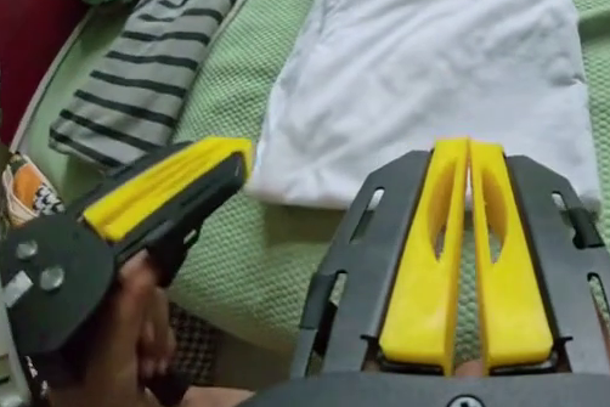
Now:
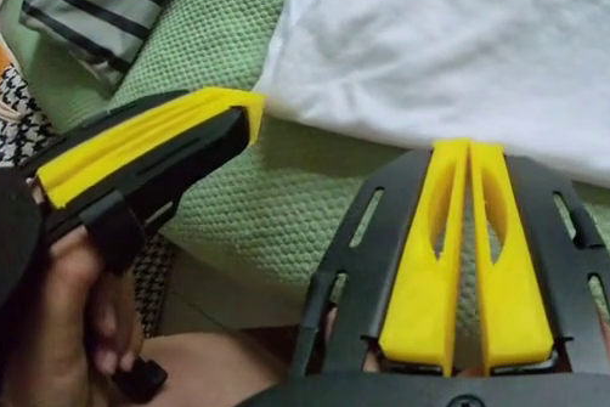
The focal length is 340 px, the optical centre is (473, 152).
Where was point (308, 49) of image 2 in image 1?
[284, 146]
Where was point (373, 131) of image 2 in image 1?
[339, 201]
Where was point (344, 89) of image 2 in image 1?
[314, 172]
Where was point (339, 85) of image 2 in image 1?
[310, 170]
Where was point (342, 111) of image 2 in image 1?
[314, 189]
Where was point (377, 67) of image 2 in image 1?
[336, 150]
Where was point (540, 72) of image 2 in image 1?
[466, 127]
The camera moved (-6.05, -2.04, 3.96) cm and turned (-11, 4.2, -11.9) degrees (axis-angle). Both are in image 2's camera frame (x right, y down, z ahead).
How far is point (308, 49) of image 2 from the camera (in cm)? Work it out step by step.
Same point in image 1: (284, 146)
Lens distortion: too large to triangulate
Depth ~ 19.9 cm
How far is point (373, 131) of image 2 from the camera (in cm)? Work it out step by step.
Same point in image 1: (339, 201)
Lens distortion: too large to triangulate
Depth ~ 19.8 cm
